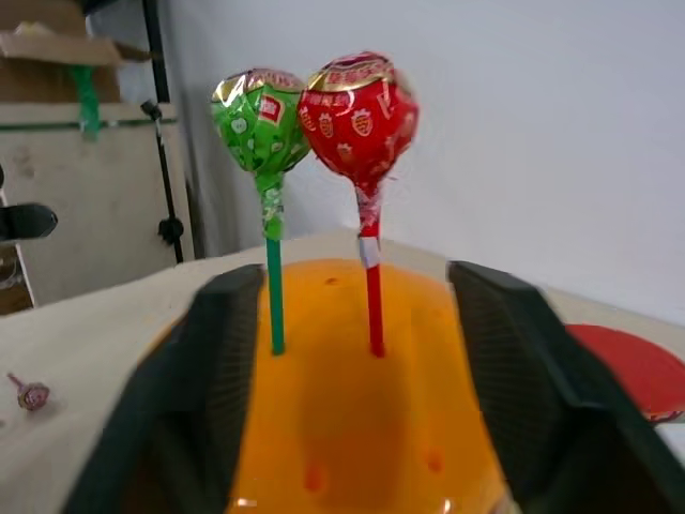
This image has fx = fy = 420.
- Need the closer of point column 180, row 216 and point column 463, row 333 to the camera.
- point column 463, row 333
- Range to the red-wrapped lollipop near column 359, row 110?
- approx. 0.097 meters
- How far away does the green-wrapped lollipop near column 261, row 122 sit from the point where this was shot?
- approx. 0.104 meters
